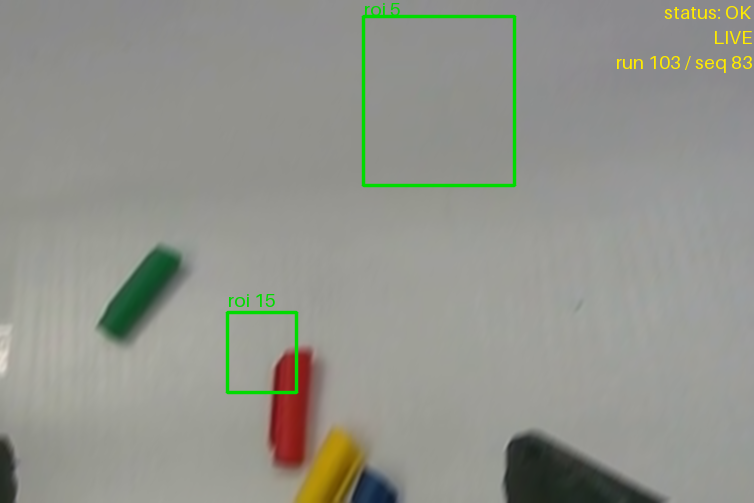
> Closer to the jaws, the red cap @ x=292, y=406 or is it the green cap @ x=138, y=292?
The red cap
